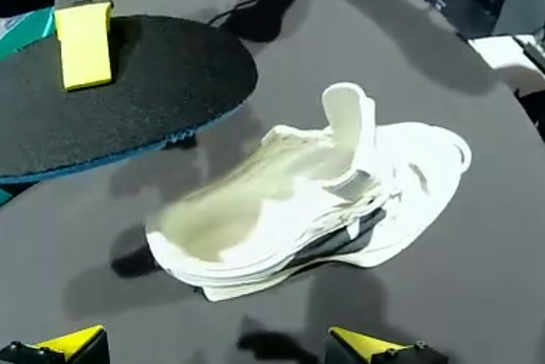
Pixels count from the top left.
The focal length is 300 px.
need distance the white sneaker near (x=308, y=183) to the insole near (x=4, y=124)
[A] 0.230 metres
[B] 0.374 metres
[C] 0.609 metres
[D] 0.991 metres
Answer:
[A]
